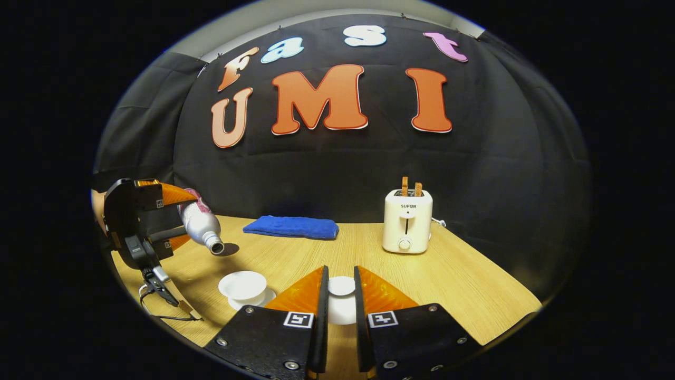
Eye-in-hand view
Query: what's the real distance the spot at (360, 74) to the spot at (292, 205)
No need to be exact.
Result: approximately 0.65 m
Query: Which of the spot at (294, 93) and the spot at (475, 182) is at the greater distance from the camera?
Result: the spot at (294, 93)
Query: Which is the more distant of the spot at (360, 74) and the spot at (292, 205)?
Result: the spot at (292, 205)
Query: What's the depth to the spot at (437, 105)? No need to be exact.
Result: approximately 0.42 m
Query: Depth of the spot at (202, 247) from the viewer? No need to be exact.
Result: approximately 0.41 m
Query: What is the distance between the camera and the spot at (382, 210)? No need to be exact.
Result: approximately 0.62 m
